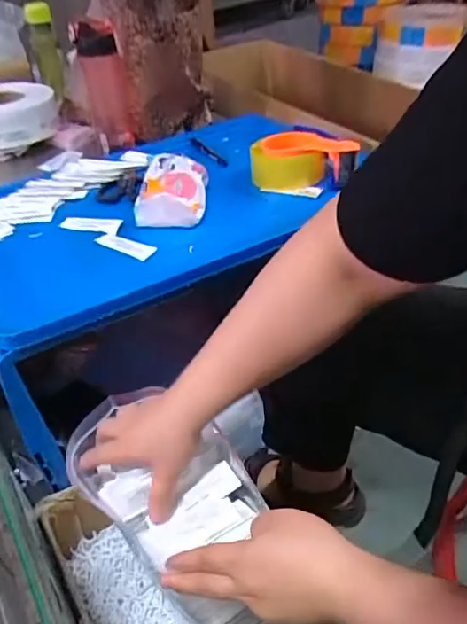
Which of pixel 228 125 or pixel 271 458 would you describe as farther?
pixel 228 125

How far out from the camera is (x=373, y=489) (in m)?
0.846

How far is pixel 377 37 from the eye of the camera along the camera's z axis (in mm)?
2074

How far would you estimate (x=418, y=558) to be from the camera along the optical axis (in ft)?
2.551

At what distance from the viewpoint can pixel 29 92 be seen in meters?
1.120

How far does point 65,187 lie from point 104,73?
0.237 metres

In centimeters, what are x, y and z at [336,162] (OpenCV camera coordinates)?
(15.2, -21.9, 78.1)

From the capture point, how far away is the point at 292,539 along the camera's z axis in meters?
0.333

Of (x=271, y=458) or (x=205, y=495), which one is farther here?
(x=271, y=458)

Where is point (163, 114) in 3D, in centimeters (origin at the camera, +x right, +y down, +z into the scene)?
(-13.3, -37.1, 100.9)

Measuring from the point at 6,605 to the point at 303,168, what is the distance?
0.697 meters

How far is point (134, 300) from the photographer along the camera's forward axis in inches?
23.69

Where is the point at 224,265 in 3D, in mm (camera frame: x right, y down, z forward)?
(-11, -57, 647)

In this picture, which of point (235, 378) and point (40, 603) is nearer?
point (235, 378)

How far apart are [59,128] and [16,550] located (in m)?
0.869

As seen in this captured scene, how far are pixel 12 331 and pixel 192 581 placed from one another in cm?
33.4

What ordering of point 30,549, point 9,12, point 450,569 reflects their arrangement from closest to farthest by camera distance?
point 30,549, point 450,569, point 9,12

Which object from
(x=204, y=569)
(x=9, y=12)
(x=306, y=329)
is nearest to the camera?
(x=204, y=569)

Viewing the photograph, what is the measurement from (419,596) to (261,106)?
3.612 ft

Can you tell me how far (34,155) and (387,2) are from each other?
6.473ft

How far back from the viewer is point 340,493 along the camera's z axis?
2.508 ft

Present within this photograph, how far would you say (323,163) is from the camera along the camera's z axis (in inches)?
31.08

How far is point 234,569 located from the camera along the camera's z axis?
33.6 centimetres
